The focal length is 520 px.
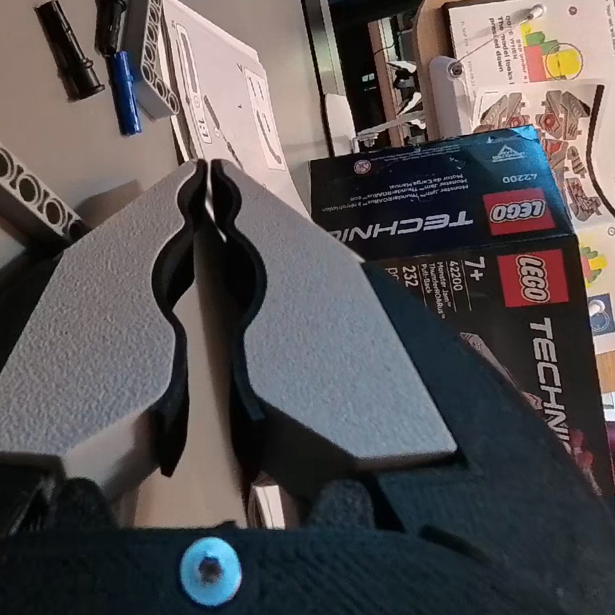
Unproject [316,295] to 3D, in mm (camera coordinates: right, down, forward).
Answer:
(0, -3, 90)

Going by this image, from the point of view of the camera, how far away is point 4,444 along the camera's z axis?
0.206 ft

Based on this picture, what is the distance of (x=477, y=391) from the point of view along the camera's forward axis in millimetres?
81

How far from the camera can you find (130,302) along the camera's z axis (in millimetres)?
83

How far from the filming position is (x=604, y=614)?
0.208 feet

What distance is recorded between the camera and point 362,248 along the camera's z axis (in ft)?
1.060

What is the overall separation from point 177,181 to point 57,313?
45 millimetres

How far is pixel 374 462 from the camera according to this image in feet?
0.232

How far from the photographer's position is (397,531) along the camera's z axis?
0.066 metres

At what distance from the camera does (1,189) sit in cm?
8.5

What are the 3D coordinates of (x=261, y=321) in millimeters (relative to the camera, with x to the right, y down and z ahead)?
(-8, 1, 84)

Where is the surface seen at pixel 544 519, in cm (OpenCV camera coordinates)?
(2.4, 2.2, 6.9)

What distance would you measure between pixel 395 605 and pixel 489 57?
423mm

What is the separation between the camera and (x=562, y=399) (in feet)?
1.087
